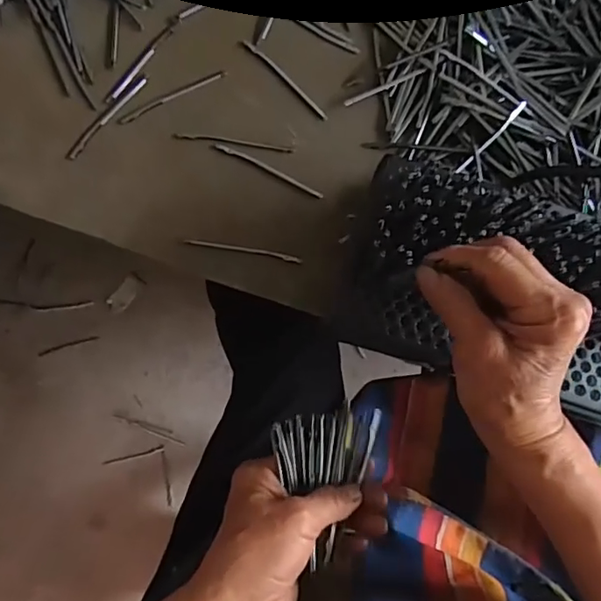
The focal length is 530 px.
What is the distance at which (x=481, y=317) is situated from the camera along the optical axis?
0.938ft

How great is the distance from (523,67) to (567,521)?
0.404m

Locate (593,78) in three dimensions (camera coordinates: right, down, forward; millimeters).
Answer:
(258, -196, 469)

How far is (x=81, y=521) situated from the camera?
898 millimetres

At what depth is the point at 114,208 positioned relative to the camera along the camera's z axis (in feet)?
1.519

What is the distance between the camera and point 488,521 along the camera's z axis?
453 millimetres

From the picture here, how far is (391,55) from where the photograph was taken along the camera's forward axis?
50.6 centimetres

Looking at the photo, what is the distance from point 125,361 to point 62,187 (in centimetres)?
54.0

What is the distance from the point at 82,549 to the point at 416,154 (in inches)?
32.35

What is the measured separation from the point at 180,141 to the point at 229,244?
0.339 ft

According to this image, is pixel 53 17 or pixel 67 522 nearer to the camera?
pixel 53 17

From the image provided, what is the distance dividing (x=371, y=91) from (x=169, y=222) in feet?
0.736

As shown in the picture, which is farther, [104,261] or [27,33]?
[104,261]

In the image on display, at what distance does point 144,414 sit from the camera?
0.936 metres

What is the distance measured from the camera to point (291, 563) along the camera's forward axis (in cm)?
29.6

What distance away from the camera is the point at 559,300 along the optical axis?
26.9 cm

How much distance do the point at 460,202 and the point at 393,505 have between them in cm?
23.2

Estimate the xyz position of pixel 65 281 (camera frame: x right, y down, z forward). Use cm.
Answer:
(-42.0, -3.4, 95.1)

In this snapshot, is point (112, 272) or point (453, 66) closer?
point (453, 66)

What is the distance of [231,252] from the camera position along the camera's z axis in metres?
0.478

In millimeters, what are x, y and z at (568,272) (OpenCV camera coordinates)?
(180, -19, 359)
